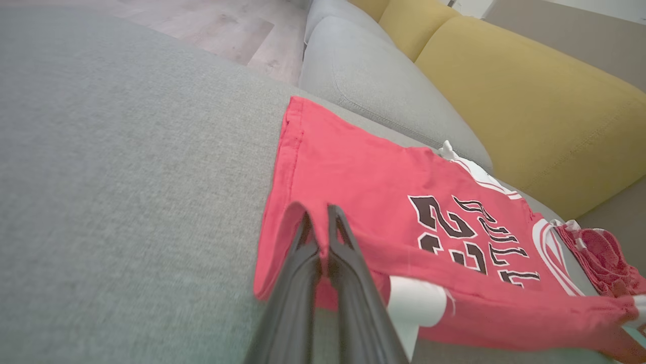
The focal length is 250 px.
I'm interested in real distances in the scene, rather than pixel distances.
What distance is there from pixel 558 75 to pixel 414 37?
3.509 feet

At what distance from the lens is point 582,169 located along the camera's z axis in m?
0.600

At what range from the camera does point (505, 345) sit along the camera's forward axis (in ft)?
0.604

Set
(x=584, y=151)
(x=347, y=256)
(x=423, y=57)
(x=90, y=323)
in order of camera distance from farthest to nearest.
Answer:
(x=423, y=57) > (x=584, y=151) > (x=90, y=323) > (x=347, y=256)

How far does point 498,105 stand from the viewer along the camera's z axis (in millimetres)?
811

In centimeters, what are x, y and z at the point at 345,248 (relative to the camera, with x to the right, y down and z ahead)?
(0.8, 1.8, 7.9)

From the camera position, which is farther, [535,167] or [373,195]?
[535,167]

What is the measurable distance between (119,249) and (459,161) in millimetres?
414

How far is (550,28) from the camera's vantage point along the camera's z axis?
103.8 cm

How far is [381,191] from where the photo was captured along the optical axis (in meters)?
0.247

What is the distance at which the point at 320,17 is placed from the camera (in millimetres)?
1458

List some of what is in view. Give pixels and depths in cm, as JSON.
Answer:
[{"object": "garment", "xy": [353, 172], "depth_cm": 25.0}]

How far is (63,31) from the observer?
0.227 meters

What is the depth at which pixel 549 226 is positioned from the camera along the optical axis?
14.21 inches

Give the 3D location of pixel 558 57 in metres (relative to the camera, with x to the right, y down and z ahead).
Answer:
(0.711, -0.406, 0.697)

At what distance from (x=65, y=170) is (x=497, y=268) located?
354mm

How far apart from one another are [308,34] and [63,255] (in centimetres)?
177.6
